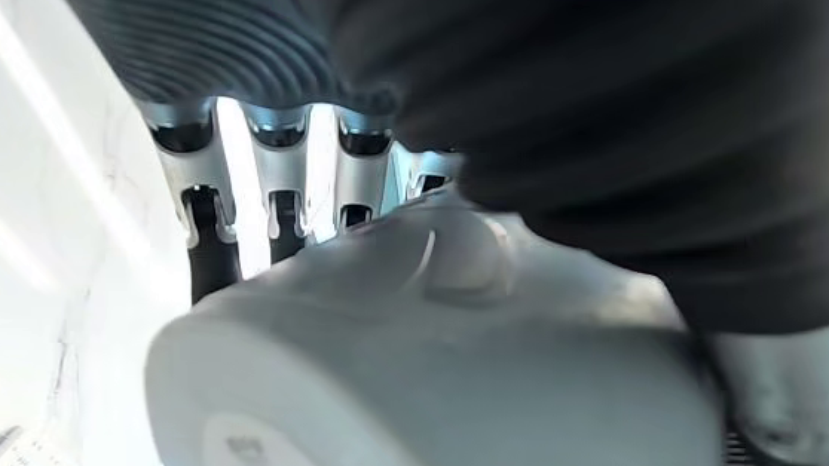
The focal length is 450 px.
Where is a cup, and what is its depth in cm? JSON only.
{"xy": [455, 432], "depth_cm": 6.3}
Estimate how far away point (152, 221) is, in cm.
63.0
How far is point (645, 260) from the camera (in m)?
0.067
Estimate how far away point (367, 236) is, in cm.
9.2
